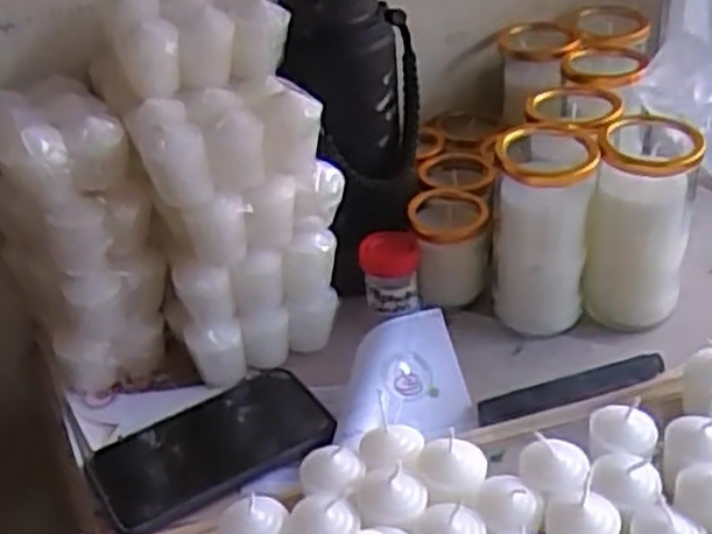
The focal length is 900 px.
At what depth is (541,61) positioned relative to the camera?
0.81 metres

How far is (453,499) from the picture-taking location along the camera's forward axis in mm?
508

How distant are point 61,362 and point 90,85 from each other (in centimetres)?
19.6

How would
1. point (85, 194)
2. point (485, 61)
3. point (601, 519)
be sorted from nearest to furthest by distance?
point (601, 519)
point (85, 194)
point (485, 61)

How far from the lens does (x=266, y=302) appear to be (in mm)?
631

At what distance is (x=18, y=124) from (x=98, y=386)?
0.20 m

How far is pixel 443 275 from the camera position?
2.325ft

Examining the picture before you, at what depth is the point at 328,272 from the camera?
0.65 m

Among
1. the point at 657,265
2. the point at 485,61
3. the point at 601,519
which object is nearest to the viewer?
the point at 601,519

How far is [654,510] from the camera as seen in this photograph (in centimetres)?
49.4

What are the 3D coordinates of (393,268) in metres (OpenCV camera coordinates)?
(0.028, 0.001, 0.668)

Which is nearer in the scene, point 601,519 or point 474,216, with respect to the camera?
point 601,519

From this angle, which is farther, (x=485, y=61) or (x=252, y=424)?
(x=485, y=61)

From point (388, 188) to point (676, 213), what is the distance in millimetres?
207

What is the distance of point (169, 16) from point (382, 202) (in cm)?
20.9

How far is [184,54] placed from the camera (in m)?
0.60

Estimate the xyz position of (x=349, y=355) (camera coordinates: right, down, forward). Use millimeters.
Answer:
(-5, 65, 665)

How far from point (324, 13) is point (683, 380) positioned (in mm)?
349

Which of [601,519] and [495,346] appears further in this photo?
[495,346]

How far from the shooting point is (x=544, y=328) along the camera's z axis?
668 millimetres

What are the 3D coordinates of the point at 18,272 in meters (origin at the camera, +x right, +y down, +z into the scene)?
(-0.246, 0.004, 0.650)

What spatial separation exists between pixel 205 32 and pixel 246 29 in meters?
0.03

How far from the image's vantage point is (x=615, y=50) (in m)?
0.80
